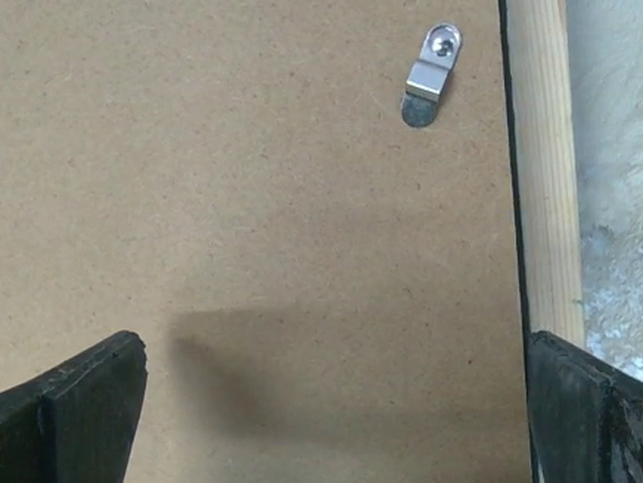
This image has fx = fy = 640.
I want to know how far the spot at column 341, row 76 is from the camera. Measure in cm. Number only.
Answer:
17.8
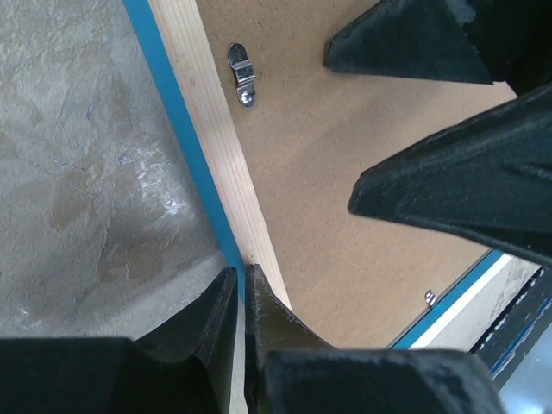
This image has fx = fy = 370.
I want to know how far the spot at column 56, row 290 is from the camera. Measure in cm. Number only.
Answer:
12.5
